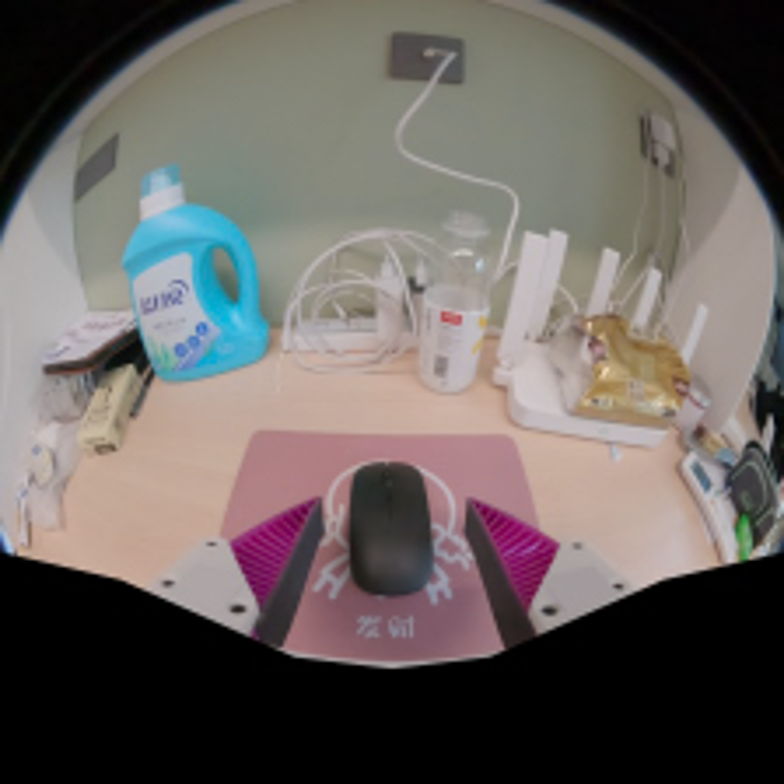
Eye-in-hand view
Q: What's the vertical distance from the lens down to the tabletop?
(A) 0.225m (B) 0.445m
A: A
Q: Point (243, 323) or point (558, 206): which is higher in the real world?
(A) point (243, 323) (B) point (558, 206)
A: B
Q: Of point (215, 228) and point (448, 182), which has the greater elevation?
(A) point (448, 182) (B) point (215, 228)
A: A
